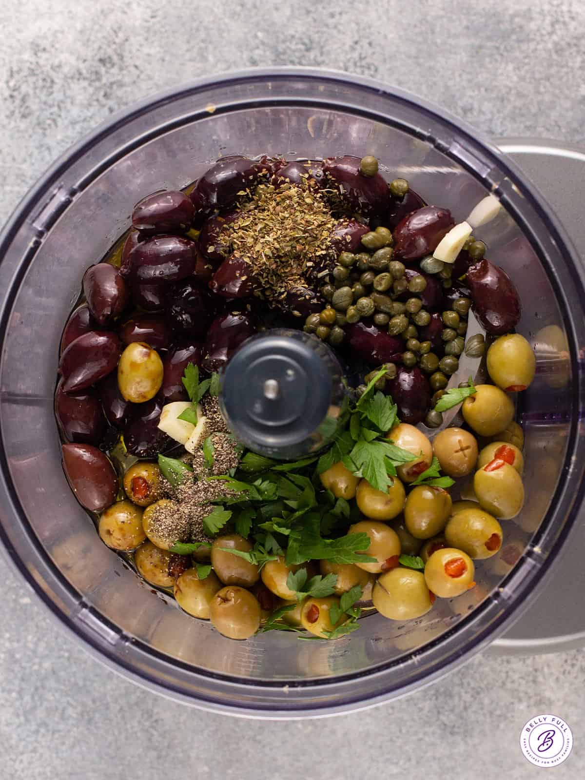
From the viewpoint of this photo, the green olive at column 140, row 373 is thirty-seven centimetres away.
The purple olive at column 494, row 298 sits thirty-seven centimetres from the camera.
In this image, the depth of the point at column 239, row 81 is roughly thirty-eight centimetres.
The camera is separated from the point at column 412, row 366 by thirty-eight centimetres.
A straight line from the purple olive at column 494, row 298 to the green olive at column 140, row 373 would be twelve centimetres long.
Seen from the camera, the point at column 73, row 199 lies at a depth of thirty-eight centimetres.
